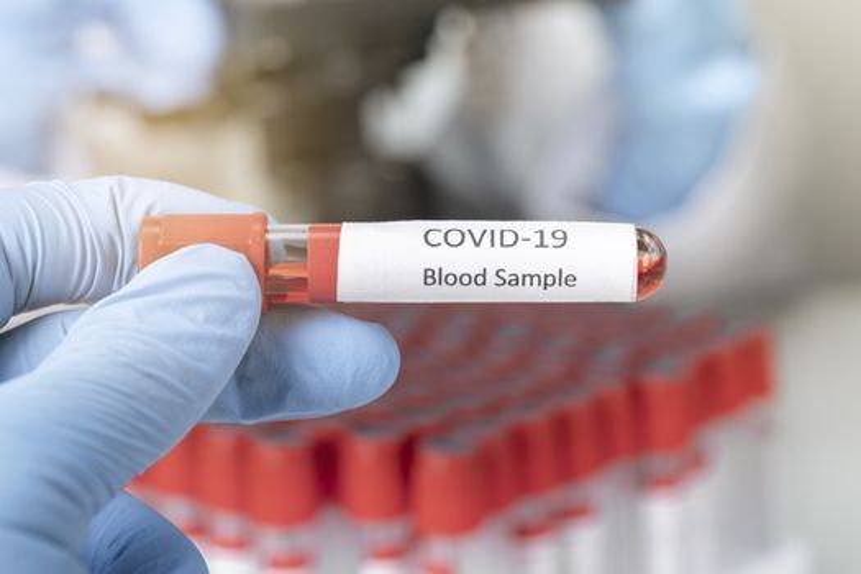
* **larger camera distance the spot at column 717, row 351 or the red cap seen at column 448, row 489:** the spot at column 717, row 351
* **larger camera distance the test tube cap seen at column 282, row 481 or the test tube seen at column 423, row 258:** the test tube cap
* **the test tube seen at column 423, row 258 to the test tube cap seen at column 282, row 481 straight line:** 9.6 cm
